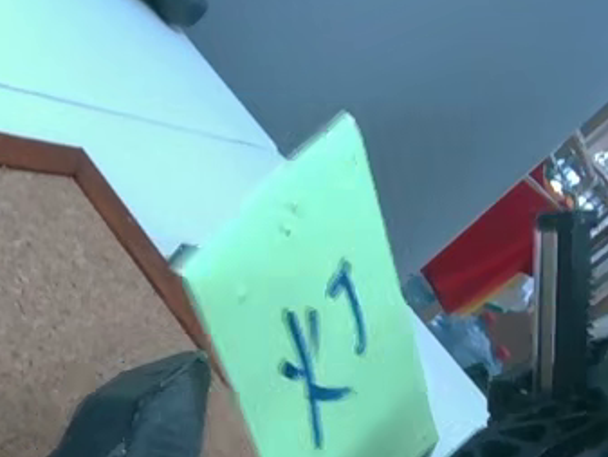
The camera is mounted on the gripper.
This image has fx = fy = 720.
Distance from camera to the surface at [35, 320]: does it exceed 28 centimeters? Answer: no
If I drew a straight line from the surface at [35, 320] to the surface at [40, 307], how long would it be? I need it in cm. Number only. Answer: 0.7
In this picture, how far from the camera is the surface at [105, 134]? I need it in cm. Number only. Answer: 40.6
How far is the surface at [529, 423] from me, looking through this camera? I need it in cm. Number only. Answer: 12.6
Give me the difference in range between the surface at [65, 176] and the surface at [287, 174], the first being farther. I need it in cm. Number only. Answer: 18.2
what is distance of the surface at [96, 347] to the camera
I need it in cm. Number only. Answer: 22.4
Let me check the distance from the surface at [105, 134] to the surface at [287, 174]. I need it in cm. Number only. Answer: 32.0
